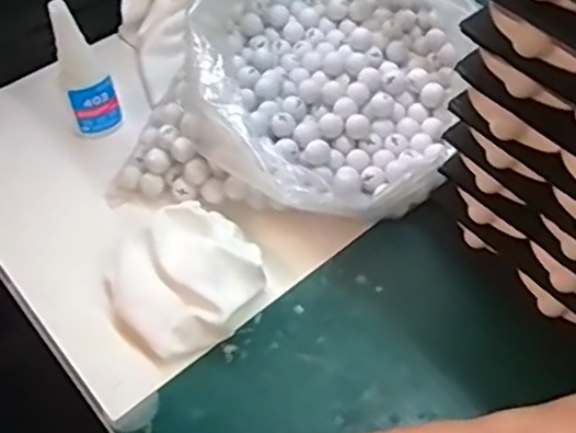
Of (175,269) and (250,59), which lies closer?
(175,269)

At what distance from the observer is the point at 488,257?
0.433 meters

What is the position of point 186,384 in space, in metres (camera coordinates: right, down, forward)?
(-0.056, 0.093, 0.406)

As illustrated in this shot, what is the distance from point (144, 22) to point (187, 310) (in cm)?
26.5

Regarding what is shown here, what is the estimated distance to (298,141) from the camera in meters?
0.463

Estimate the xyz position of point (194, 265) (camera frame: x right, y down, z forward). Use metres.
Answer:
(-0.053, 0.028, 0.413)

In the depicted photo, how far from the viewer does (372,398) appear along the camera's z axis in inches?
15.56

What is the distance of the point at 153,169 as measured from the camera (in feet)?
1.568

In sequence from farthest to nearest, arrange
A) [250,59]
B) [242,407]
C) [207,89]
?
1. [250,59]
2. [207,89]
3. [242,407]

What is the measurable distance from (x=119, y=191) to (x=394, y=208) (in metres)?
0.183

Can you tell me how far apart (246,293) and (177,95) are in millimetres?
143

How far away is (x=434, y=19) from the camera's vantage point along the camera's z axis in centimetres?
54.5

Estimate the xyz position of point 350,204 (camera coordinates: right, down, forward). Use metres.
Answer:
(0.038, -0.008, 0.426)

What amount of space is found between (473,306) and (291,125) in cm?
16.2

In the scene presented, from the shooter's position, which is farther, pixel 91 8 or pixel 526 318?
pixel 91 8

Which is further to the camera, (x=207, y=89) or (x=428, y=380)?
(x=207, y=89)

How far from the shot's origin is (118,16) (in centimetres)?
57.5

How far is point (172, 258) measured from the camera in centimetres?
41.9

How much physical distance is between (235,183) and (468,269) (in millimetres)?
154

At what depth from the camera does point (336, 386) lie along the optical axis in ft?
1.307

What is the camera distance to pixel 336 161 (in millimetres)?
461

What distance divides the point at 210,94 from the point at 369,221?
5.06 inches

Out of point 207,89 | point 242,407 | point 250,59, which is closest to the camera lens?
point 242,407
